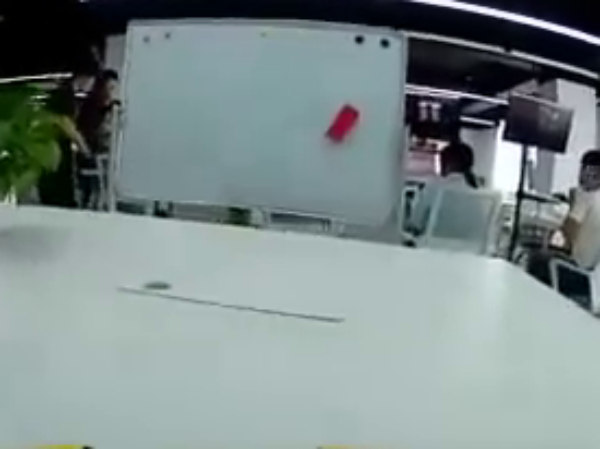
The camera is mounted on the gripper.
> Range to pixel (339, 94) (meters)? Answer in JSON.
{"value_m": 1.36}
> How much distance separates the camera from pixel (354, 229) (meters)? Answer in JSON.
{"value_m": 1.46}
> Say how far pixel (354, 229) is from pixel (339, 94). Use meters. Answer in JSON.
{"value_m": 0.42}
